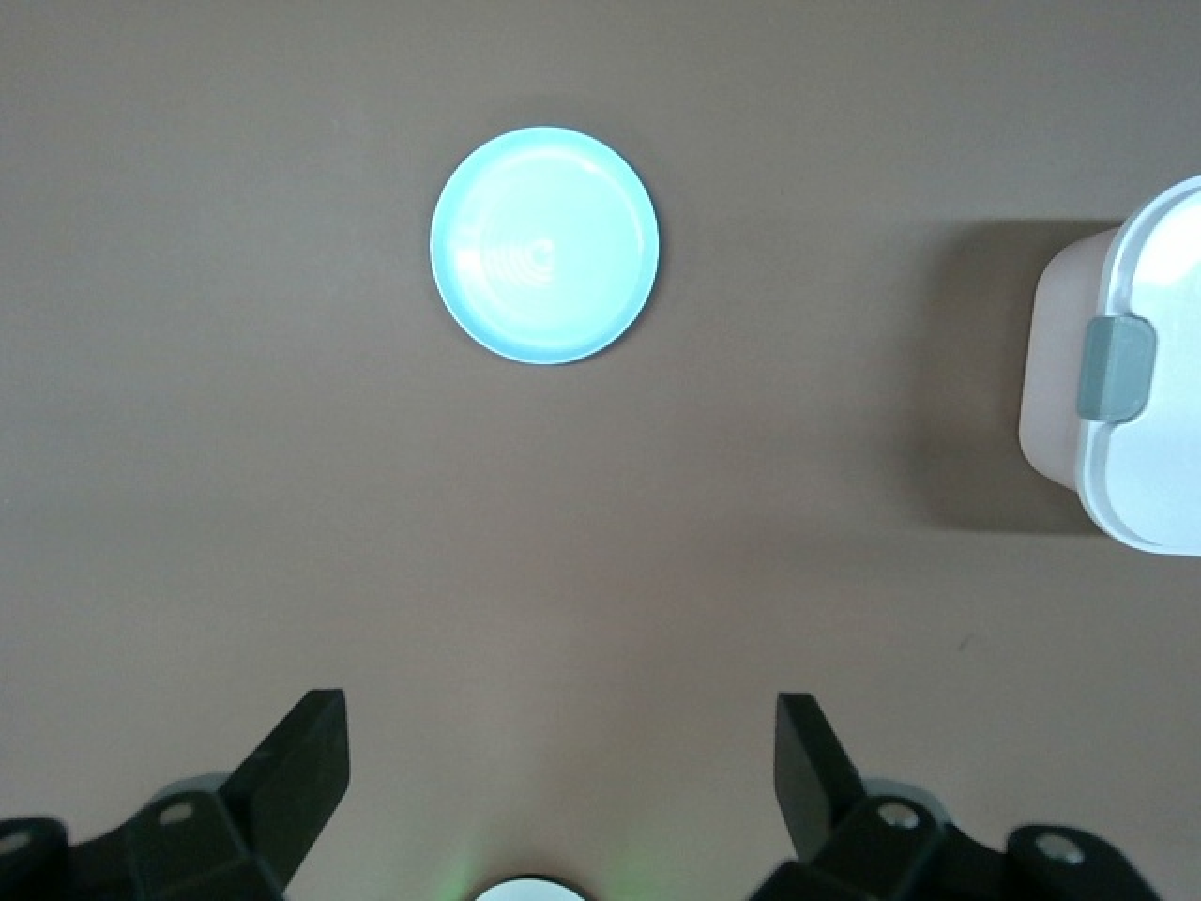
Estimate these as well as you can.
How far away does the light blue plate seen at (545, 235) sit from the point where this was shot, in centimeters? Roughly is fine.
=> 60 centimeters.
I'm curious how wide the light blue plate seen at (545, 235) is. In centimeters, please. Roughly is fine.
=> 19 centimeters.
